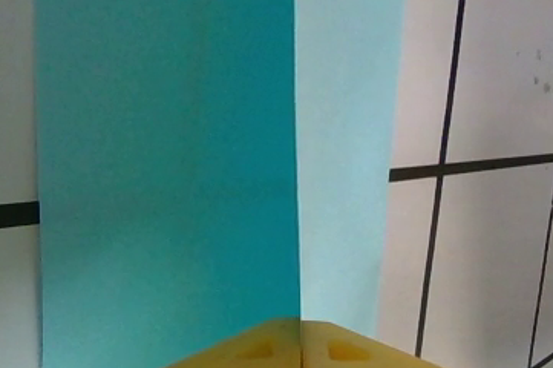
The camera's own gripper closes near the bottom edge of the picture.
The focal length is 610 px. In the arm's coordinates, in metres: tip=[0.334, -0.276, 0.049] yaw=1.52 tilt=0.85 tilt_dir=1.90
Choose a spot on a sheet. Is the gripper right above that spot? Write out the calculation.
Sheet: at (167, 98)
Going straight down, the gripper lands at: (153, 281)
Gap right in the image ≈ 0.004 m
Gap up in the image ≈ 0.035 m
Image right, in the arm's axes = (cos(yaw), sin(yaw)) = (cos(1.52), sin(1.52)) = (0.051, 0.999)
Image up, in the arm's axes = (-sin(yaw), cos(yaw)) = (-0.999, 0.051)
Move = gap right · image right + gap up · image up = 0.004 · (0.051, 0.999) + 0.035 · (-0.999, 0.051) = (-0.035, 0.006) m
New position = tip + move = (0.334, -0.276) + (-0.035, 0.006) = (0.299, -0.270) m
Length of the move = √((-0.035)² + 0.006²) = 0.036 m
Lined up (within 0.02 m)? 0.036 ≥ 0.02, so no
